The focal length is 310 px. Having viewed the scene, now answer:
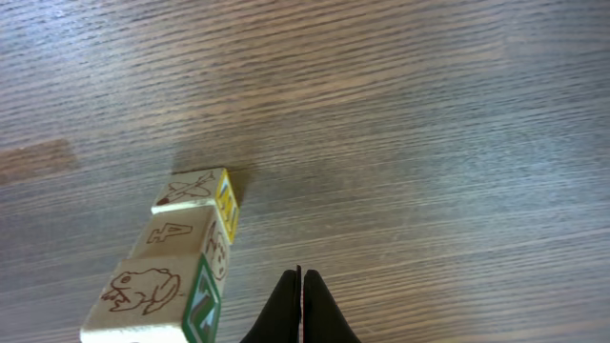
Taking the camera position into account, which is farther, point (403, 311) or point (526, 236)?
point (403, 311)

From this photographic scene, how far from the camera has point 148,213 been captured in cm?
17.7

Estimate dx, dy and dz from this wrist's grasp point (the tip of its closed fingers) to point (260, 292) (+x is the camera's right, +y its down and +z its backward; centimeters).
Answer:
(-2.9, 5.0, -12.1)

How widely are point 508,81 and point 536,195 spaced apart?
8.0cm

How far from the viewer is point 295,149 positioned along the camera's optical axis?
0.526 feet

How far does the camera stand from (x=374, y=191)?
0.177 metres

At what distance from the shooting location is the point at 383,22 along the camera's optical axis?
13.2 centimetres

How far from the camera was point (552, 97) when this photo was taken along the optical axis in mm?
152

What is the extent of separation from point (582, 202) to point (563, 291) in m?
0.088

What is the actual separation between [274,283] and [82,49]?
0.170 metres

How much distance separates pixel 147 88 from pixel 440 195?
0.165 metres

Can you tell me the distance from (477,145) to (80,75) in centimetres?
19.7

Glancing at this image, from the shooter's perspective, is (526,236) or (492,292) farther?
(492,292)

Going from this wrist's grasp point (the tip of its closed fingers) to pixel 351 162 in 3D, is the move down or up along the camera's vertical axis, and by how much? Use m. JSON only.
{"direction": "up", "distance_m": 0.039}

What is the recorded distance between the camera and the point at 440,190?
0.584 ft

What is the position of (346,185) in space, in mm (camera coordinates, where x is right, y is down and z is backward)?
(25, 8, -173)

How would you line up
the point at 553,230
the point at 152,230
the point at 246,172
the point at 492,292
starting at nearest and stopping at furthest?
the point at 152,230
the point at 246,172
the point at 553,230
the point at 492,292

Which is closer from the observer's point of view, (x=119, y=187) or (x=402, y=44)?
(x=402, y=44)

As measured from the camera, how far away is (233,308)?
223mm

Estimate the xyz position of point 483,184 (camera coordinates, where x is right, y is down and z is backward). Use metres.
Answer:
(0.105, 0.008, -0.177)

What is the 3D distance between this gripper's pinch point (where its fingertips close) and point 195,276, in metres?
0.038

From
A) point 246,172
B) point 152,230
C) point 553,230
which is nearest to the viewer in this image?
point 152,230

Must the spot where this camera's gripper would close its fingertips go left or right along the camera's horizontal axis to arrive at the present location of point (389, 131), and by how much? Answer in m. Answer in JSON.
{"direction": "right", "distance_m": 0.045}

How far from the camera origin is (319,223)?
0.611 ft

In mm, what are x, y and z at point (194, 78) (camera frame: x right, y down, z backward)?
(-49, -42, -140)

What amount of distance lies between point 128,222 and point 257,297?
100 millimetres

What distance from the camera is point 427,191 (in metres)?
0.178
